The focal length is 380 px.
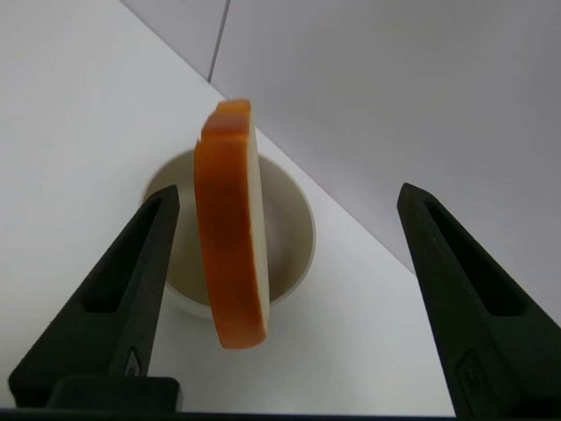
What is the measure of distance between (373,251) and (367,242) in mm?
10

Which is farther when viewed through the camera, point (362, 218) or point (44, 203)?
point (362, 218)

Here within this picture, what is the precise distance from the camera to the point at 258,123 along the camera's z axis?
357mm

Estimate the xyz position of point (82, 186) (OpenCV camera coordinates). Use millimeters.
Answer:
(-151, -18, 281)

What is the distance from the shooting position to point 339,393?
29.0 centimetres

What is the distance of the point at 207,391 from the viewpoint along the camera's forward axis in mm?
251

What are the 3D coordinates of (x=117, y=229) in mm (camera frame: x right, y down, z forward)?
(-122, 14, 277)

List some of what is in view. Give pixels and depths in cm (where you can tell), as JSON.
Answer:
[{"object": "bowl", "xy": [286, 234], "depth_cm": 29.1}, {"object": "bread", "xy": [228, 234]}]

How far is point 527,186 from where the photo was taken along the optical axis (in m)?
0.241

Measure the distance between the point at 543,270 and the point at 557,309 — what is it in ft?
0.125

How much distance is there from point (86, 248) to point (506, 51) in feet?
0.926

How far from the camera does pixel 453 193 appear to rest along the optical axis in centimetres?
27.6

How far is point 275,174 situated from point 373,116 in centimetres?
8.1

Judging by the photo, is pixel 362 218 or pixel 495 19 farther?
pixel 362 218

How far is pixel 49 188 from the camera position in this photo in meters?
0.270

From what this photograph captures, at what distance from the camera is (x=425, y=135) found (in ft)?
0.854

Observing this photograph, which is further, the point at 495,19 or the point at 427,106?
the point at 427,106

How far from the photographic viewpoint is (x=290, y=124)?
33.1 centimetres
